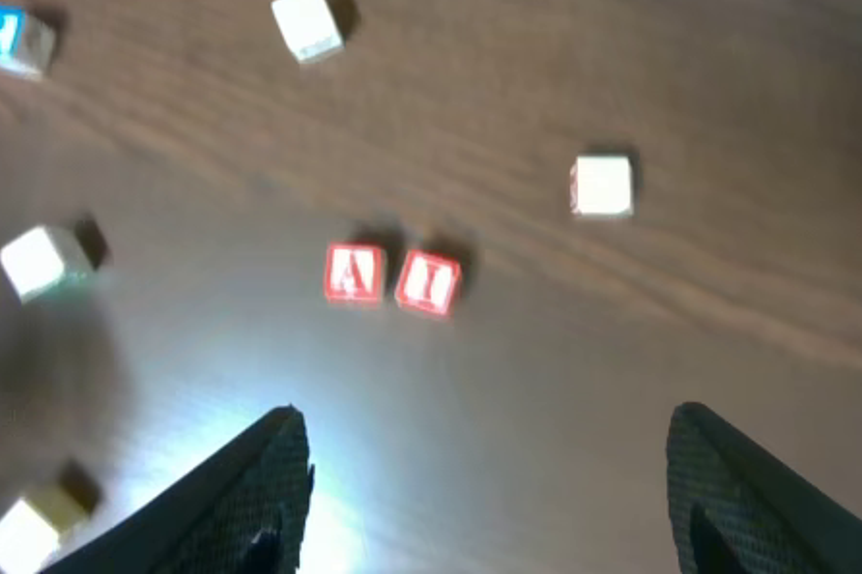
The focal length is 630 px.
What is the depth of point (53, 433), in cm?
37.5
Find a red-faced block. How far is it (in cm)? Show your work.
Position in the image: (354, 261)
Endpoints: (325, 274), (383, 274)
Size in pixels = 383 − 325 = 58 px
True size ≈ 3.3 cm
Distance = focal length × true size ÷ size in pixels = 630 × 3.3 ÷ 58 = 35.8 cm
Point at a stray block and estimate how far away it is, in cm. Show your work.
Position in the image: (603, 180)
Endpoints: (571, 185), (632, 185)
Size in pixels = 632 − 571 = 61 px
True size ≈ 3.6 cm
Distance = focal length × true size ÷ size in pixels = 630 × 3.6 ÷ 61 = 37.2 cm
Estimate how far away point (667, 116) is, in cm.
40.1
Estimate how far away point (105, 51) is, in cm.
40.8
